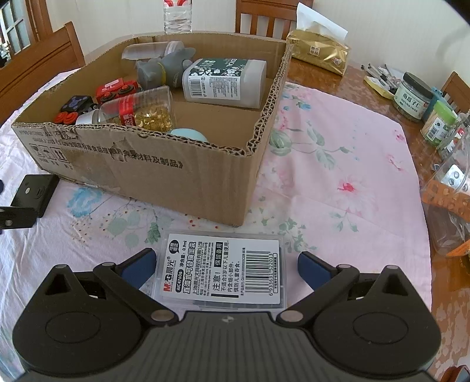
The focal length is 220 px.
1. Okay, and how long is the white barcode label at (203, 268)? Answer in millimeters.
81
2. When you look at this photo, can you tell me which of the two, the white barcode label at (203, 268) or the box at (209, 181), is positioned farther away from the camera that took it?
white barcode label
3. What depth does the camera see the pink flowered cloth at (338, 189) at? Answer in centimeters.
18.8
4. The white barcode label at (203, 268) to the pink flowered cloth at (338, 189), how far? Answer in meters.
0.141
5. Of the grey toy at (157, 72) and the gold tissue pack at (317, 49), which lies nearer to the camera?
grey toy
